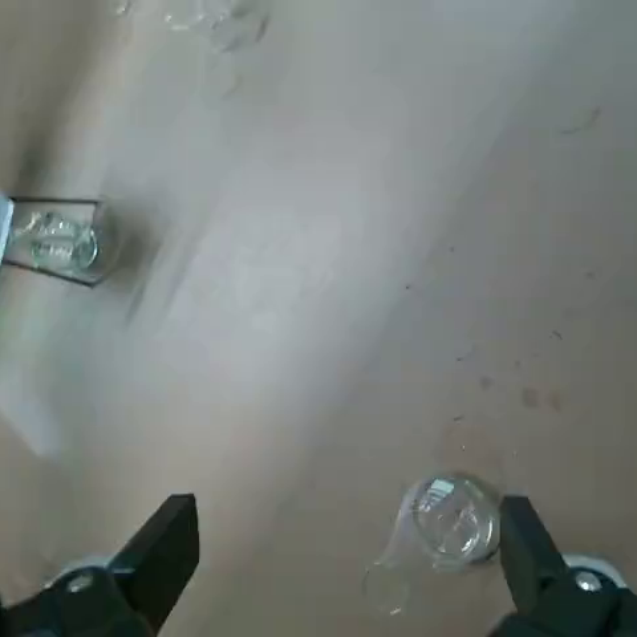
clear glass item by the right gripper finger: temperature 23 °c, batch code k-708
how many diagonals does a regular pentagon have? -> a regular pentagon has five diagonals.
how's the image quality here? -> it's a bit soft and blurry, with a pale glare across the surface.
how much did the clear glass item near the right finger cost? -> can't tell from a photo
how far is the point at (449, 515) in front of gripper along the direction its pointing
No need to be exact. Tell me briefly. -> Roughly 31cm ahead of the tips.
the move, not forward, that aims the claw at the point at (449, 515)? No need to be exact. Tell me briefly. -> Slide 7cm right and 16cm down.
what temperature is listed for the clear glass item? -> 23 °c
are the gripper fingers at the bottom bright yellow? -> no, the gripper fingers are black.
